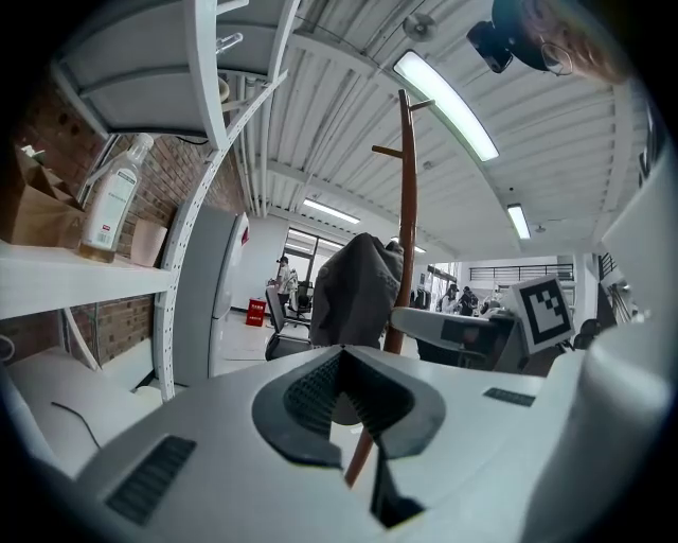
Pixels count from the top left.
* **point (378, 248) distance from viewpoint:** 0.8 ft.
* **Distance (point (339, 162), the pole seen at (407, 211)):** 8.1 ft.
